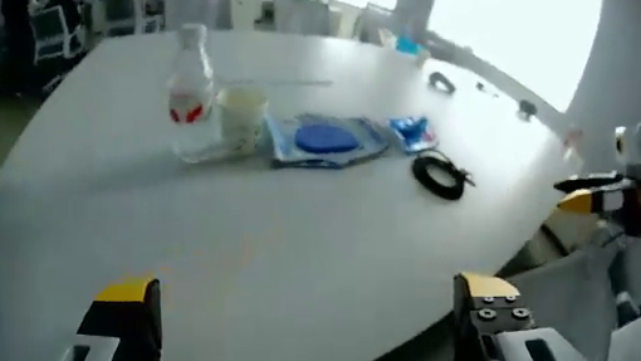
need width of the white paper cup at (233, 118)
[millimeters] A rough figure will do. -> 55 millimetres
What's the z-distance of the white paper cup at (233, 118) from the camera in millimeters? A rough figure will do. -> 322 millimetres
